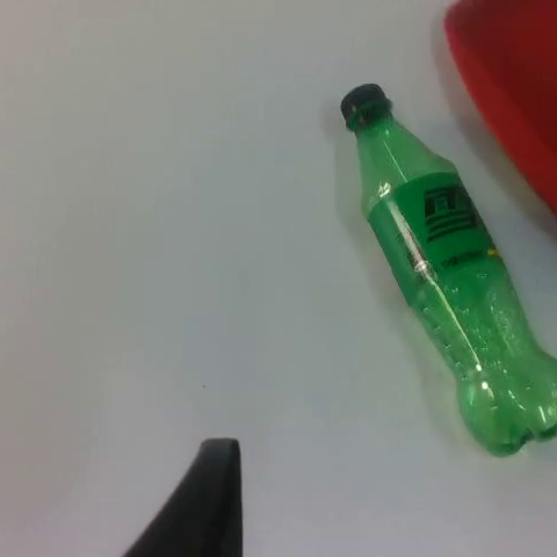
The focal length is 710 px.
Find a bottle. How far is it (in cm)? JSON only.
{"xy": [518, 397], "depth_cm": 36.6}
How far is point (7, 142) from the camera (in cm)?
48.2
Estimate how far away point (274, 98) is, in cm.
49.7
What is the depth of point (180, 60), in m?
0.509
